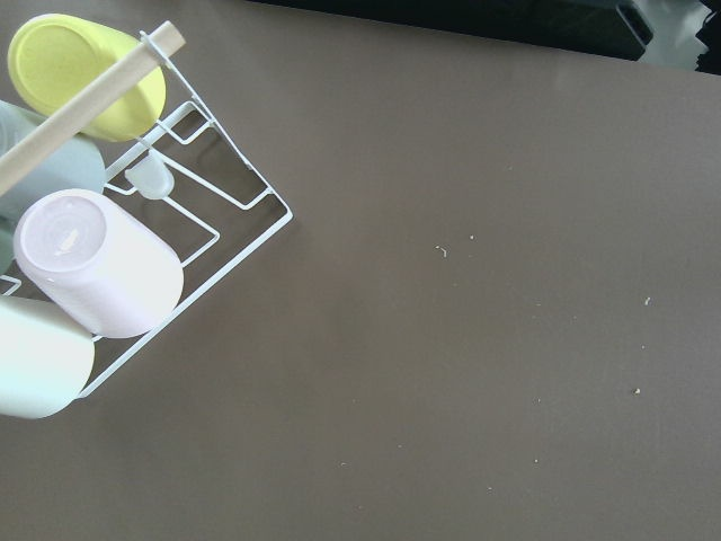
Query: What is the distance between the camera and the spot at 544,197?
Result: I'd say 434 mm.
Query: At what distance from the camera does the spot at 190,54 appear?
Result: About 461 mm.
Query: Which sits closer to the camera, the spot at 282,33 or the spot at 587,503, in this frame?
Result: Going with the spot at 587,503.
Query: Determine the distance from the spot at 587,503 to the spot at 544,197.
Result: 242 mm or so.
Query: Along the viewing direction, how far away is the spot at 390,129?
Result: I'd say 447 mm.
